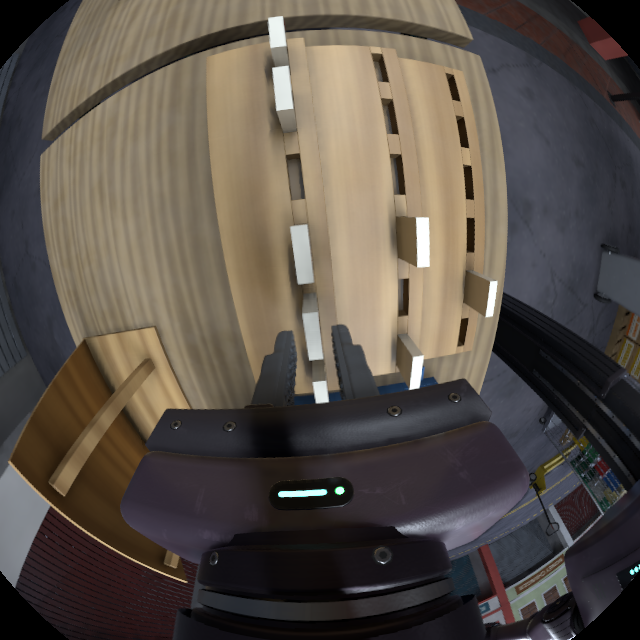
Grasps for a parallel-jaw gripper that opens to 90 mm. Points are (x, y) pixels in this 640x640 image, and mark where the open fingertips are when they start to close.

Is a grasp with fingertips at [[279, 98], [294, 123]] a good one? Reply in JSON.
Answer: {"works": false, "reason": "too_narrow"}

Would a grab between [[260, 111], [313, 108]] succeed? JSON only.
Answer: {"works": true}

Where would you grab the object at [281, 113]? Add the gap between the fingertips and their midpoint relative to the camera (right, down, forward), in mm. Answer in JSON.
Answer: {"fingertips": [[263, 110], [309, 104]], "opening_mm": 33, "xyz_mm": [-24, -152, 127]}

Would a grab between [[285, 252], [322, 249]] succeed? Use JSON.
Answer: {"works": true}

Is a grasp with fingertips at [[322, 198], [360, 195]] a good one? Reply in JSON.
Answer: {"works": false, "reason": "misses"}

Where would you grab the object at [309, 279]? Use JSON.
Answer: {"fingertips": [[281, 252], [326, 246]]}

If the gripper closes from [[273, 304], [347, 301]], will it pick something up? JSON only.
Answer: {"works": true}

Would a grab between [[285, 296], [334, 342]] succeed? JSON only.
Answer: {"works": true}

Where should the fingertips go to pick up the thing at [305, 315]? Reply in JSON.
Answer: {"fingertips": [[292, 322], [333, 317]]}

